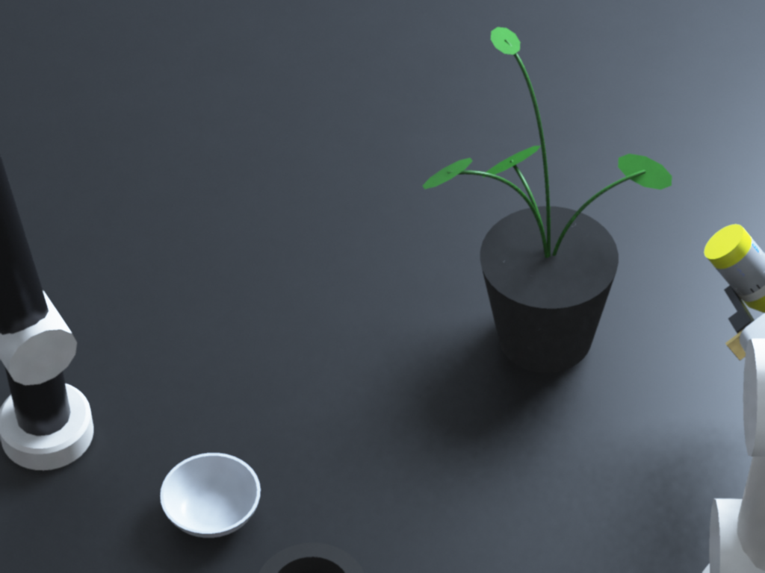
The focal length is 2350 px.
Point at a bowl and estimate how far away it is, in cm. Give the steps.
Location: (210, 495)
Endpoints: (160, 495), (259, 495)
Span in the image = 259 − 160 = 99 px
Actual span ≈ 9.8 cm
Distance = focal length × actual span / span in the image = 2350 × 9.8 / 99 = 232.6 cm
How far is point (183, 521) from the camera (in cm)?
233.9
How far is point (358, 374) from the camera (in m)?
2.472
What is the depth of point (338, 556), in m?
2.289
